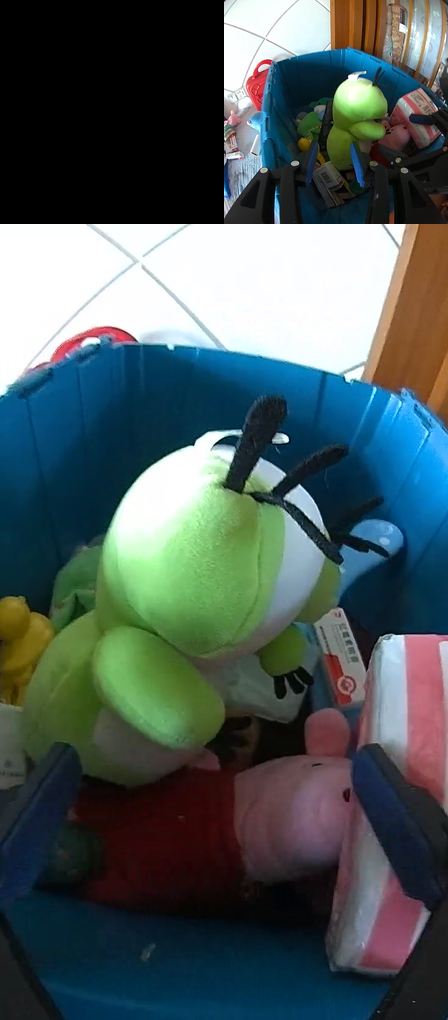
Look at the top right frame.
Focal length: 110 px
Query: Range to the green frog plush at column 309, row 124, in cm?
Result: 32.8 cm
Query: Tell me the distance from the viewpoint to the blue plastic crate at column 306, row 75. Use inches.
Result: 19.4 in
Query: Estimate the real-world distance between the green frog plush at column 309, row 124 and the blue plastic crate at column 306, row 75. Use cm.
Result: 28.0 cm
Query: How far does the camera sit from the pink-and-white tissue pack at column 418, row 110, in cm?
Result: 15.8 cm
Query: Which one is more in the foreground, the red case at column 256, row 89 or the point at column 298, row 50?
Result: the red case at column 256, row 89
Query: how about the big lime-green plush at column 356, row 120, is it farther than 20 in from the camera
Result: no
